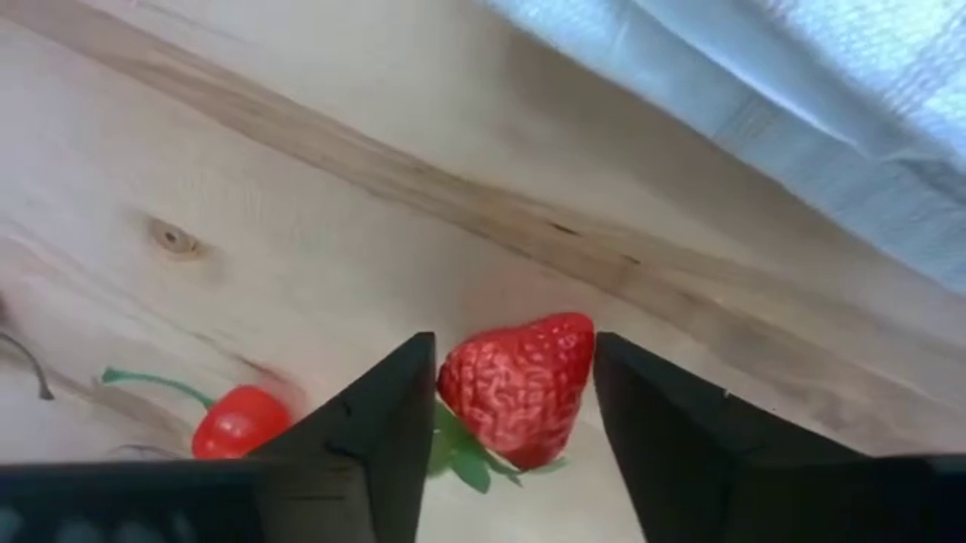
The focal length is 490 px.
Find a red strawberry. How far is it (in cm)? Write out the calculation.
Position in the image: (515, 371)
Edges: (447, 360), (580, 400)
Span in the image = sqrt((580 - 447)**2 + (400 - 360)**2) = 139 px
Physical span ~ 2.8 cm
Depth = focal length * physical span / span in the image = 490 * 2.8 / 139 = 9.9 cm
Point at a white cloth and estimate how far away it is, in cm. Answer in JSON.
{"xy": [817, 83], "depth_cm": 7.1}
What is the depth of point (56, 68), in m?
0.119
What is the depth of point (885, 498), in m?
0.041
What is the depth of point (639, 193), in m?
0.102
